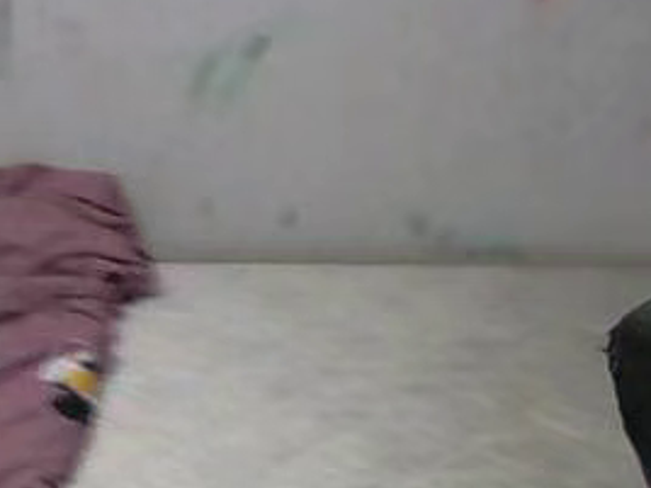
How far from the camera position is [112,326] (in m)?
1.105

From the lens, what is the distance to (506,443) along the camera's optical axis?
3.007 feet

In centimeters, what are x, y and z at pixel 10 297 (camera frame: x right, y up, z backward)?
(-35.5, -6.0, -108.7)

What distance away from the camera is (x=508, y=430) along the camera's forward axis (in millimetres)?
937

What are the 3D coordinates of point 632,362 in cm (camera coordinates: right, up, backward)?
(3.1, -1.2, -10.4)

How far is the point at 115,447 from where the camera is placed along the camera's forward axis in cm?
87.3

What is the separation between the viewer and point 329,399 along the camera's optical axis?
0.987 metres

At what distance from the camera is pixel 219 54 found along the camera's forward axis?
4.345 ft

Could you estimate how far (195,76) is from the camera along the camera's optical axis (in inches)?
52.33

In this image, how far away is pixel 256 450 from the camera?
88.1 cm

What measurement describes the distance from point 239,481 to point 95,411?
184 millimetres

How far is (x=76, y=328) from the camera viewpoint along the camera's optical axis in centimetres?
104.0

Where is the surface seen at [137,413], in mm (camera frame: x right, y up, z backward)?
(-181, -163, -935)
